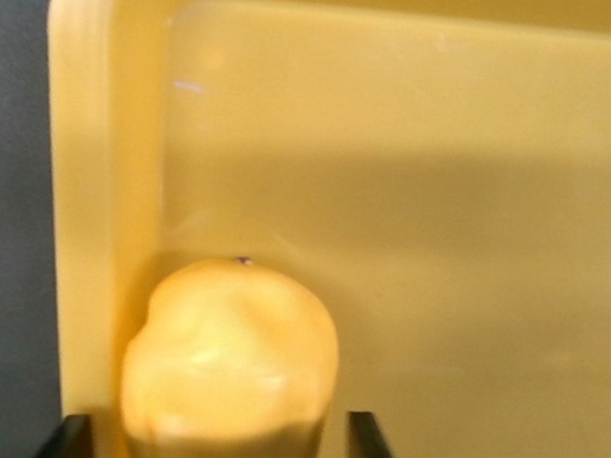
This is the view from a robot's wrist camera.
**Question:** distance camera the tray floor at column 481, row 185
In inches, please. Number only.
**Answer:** 7.1

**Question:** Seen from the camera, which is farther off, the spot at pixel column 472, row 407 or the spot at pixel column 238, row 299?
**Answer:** spot at pixel column 472, row 407

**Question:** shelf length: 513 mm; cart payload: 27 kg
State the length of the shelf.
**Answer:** 513 mm

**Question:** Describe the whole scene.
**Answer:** A rounded, shiny yellow-orange object with a small dark spot at its top sits in a yellow tray, near the tray's left side. Dark tips, probably from the gripper, show at the bottom edge on either side of the object. A dark surface is visible to the left of the tray.

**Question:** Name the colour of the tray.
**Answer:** Yellow

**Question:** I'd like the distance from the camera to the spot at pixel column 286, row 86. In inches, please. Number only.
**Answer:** 6.3

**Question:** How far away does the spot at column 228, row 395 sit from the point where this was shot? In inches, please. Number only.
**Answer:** 5.3

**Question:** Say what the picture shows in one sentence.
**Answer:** A close view of a rounded yellow-orange object lying in a yellow tray, with two dark tips at the bottom edge of the photo.

